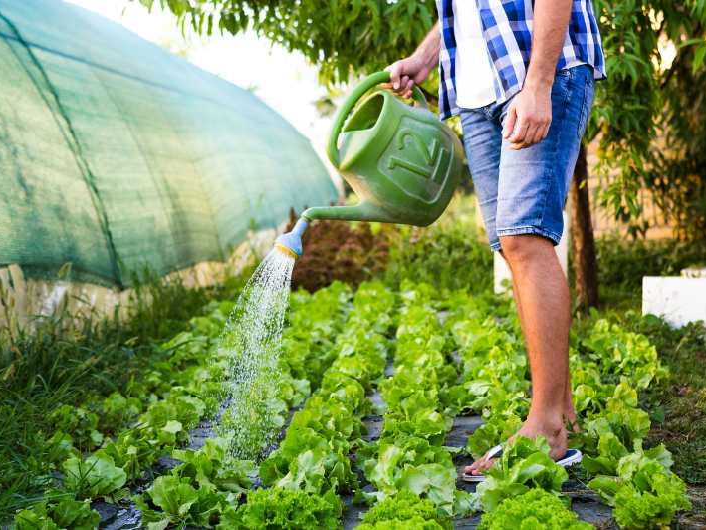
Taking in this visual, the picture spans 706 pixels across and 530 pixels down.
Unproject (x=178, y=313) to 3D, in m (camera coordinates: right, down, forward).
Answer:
(-0.95, 0.26, 4.35)

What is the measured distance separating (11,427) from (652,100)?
304cm

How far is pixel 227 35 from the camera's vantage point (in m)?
3.79

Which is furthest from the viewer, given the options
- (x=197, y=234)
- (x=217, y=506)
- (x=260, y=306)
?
(x=197, y=234)

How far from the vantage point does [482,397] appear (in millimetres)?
2557

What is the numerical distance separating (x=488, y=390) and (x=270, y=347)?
28.4 inches

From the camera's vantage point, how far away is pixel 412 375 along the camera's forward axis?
2.66 metres

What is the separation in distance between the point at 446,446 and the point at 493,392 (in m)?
0.29

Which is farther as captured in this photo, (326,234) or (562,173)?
(326,234)

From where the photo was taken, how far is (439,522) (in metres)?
1.58

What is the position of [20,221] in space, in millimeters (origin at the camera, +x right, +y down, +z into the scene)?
(-1352, -176, 3245)

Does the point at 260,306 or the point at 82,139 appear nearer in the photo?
the point at 260,306

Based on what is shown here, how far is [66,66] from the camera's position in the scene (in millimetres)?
4201

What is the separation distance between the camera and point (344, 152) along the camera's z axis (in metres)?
2.10

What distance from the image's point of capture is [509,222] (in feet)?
6.20

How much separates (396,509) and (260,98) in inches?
300

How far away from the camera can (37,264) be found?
3312mm

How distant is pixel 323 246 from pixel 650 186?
90.0 inches

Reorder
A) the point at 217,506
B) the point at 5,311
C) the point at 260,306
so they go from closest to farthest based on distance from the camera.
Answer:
the point at 217,506 → the point at 260,306 → the point at 5,311

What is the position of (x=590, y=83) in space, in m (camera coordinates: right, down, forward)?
(0.59, -0.45, 1.98)

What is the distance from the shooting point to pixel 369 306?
13.7ft

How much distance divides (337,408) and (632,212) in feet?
7.33

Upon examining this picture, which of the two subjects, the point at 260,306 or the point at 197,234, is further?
the point at 197,234
